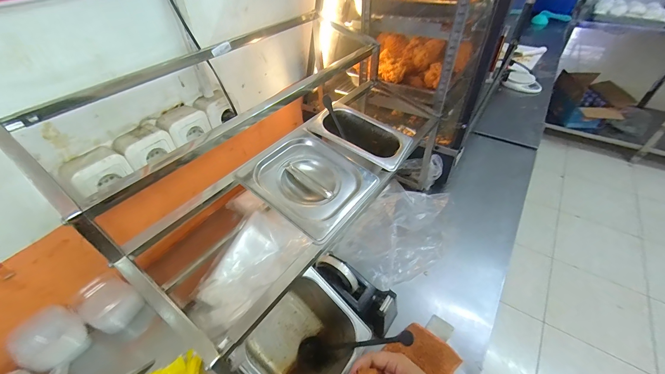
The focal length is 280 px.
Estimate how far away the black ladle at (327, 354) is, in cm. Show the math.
Edge pixels: (297, 350), (413, 342)
True size ≈ 18.6 cm
Apparent size = √((413 − 297)² + (350 − 342)²) = 116 px
Depth = focal length × true size / apparent size = 280 × 18.6 / 116 = 44.9 cm
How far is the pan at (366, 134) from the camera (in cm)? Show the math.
Edge pixels: (318, 115), (402, 159)
True size ≈ 18.5 cm
Apparent size = √((402 − 318)² + (159 − 115)²) = 95 px
Depth = focal length × true size / apparent size = 280 × 18.5 / 95 = 54.5 cm
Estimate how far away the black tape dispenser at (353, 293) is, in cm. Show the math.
Edge pixels: (320, 257), (387, 332)
True size ≈ 18.4 cm
Apparent size = √((387 − 320)² + (332 − 257)²) = 101 px
Depth = focal length × true size / apparent size = 280 × 18.4 / 101 = 51.0 cm
